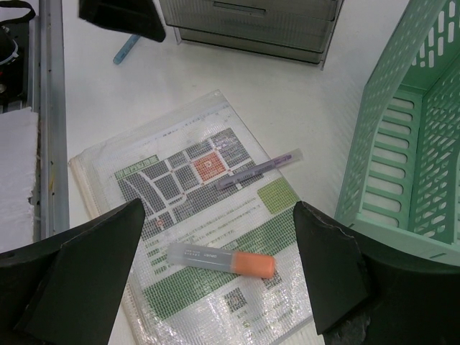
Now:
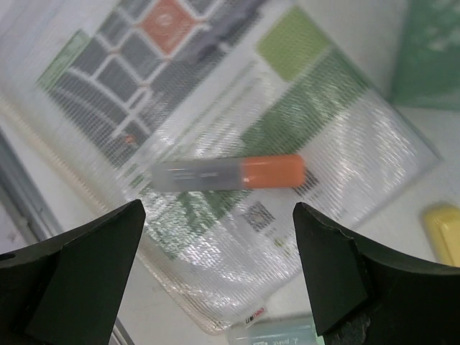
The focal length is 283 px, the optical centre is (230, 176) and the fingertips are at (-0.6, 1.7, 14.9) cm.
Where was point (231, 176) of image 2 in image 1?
[225, 260]
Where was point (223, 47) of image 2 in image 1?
[238, 186]
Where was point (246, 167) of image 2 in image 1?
[237, 257]
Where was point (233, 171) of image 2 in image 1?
[228, 257]
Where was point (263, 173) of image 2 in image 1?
[248, 264]
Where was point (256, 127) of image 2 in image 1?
[247, 235]
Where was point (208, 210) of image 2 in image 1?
[202, 285]
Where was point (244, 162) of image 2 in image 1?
[237, 253]
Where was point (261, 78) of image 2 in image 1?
[256, 208]
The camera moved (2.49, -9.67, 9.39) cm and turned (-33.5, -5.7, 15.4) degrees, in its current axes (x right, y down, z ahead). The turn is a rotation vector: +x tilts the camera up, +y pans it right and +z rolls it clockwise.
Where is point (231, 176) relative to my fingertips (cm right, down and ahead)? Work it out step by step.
In image 1: (225, 260)
Lens distortion: small
Corrected for the turn = (225, 260) rotated by (33.5, 5.7, -15.4) degrees = (254, 86)
Parallax in y = 86 − 176 = -90 px
Pixels from centre = 86 − 176 = -90 px
Depth = (focal length × move down − pixels from centre × move ahead) / parallax = (283 × (-9.67) − (-90) × 9.39) / (-90) = (-2736.61 − (-845.1)) / (-90) = -1891.51 / (-90) = 21.0 cm
Right of the camera = (x − centre x) × depth / focal length = (231 − 230) × 21.0 / 283 = 0.1 cm
Down from the camera = (y − centre y) × depth / focal length = (176 − 176) × 21.0 / 283 = 0.0 cm
From the fingertips = (right, down, depth) − fingertips = (0.1, 0.0, 21.0) − (-0.6, 1.7, 14.9) = (0.7, -1.7, 6.1) cm
Is that point where the fingertips would close? no
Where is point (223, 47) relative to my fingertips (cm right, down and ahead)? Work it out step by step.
In image 1: (238, 186)
Lens distortion: small
Corrected for the turn = (238, 186) rotated by (33.5, 5.7, -15.4) degrees = (248, -3)
Parallax in y = -3 − 47 = -50 px
Pixels from centre = -3 − 176 = -179 px
Depth = (focal length × move down − pixels from centre × move ahead) / parallax = (283 × (-9.67) − (-179) × 9.39) / (-50) = (-2736.61 − (-1680.81)) / (-50) = -1055.8 / (-50) = 21.1 cm
Right of the camera = (x − centre x) × depth / focal length = (223 − 230) × 21.1 / 283 = -0.5 cm
Down from the camera = (y − centre y) × depth / focal length = (47 − 176) × 21.1 / 283 = -9.6 cm
From the fingertips = (right, down, depth) − fingertips = (-0.5, -9.6, 21.1) − (-0.6, 1.7, 14.9) = (0.1, -11.3, 6.2) cm
Is that point where the fingertips would close? no
